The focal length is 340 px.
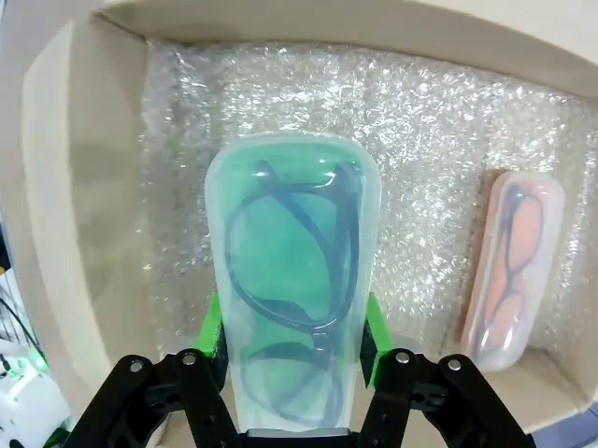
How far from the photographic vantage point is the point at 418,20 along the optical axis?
0.127m

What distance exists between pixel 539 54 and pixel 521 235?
12.5cm

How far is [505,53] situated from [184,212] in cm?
21.4

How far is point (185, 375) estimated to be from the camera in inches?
3.62

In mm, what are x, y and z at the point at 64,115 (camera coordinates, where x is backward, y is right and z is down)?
(-106, -94, -46)

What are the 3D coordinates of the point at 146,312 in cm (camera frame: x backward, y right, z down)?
(-18.1, -9.0, 4.8)

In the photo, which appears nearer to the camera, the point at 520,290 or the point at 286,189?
the point at 286,189

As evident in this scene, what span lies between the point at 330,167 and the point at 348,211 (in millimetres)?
16

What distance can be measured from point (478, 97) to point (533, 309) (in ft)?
0.545

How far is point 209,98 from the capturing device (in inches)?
7.52

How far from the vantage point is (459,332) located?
10.14 inches

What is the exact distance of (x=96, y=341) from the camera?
138 mm

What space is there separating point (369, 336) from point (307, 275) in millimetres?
33

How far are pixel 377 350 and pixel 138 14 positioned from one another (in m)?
0.170

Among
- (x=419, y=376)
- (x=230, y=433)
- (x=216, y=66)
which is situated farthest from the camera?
(x=216, y=66)

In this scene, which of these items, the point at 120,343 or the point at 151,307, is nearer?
the point at 120,343

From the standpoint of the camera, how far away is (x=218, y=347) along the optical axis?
0.113 metres

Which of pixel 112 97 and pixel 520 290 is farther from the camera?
pixel 520 290

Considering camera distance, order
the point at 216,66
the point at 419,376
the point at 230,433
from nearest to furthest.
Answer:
1. the point at 230,433
2. the point at 419,376
3. the point at 216,66

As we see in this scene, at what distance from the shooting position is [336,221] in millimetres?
115

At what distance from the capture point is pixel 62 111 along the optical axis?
0.106 meters

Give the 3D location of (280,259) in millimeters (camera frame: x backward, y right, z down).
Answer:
(-117, -7, 10)

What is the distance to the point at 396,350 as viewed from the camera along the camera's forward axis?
0.108 metres
